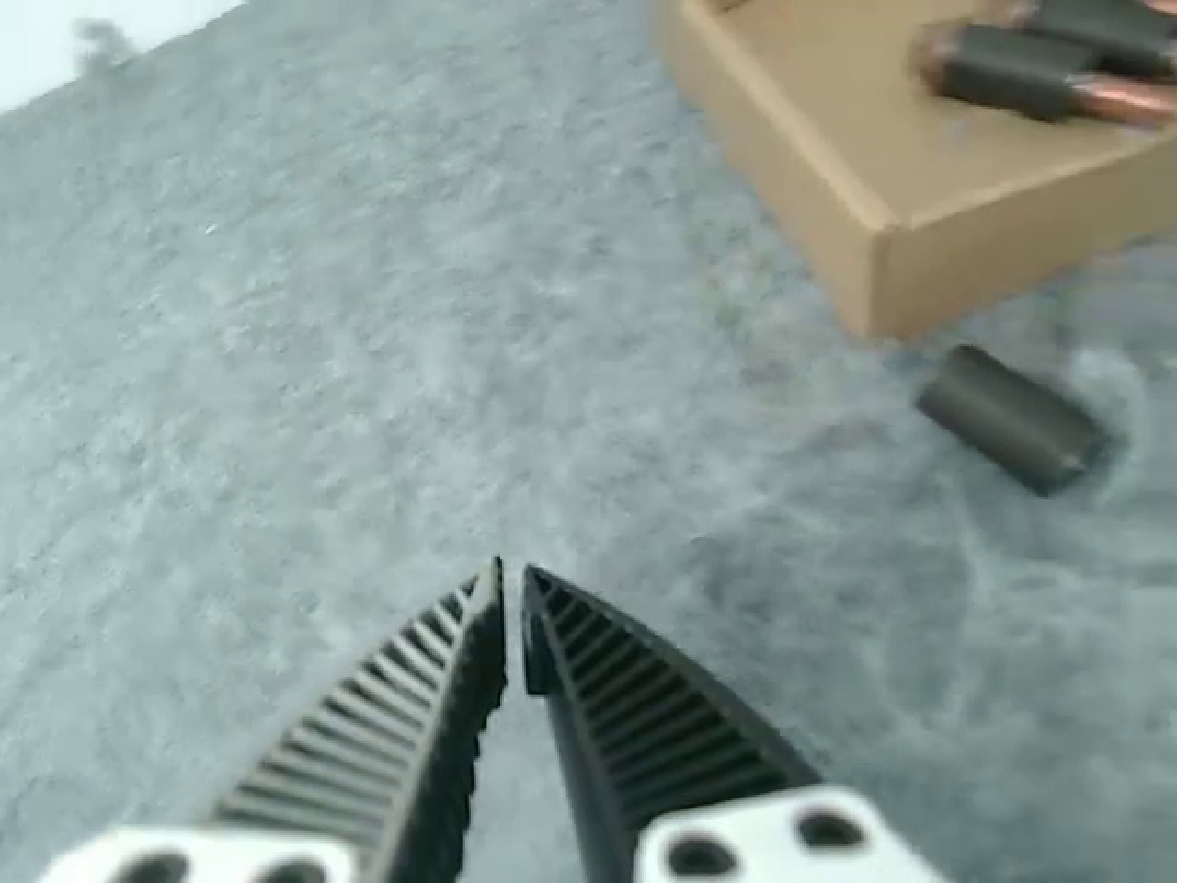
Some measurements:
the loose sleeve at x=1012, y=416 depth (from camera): 16.5 cm
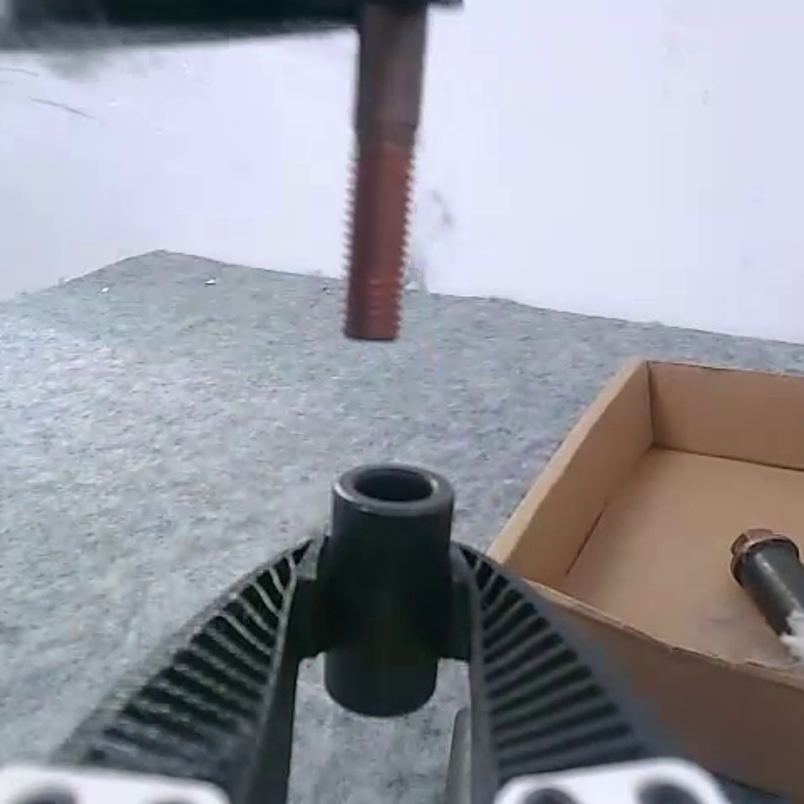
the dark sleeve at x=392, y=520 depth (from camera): 10.7 cm
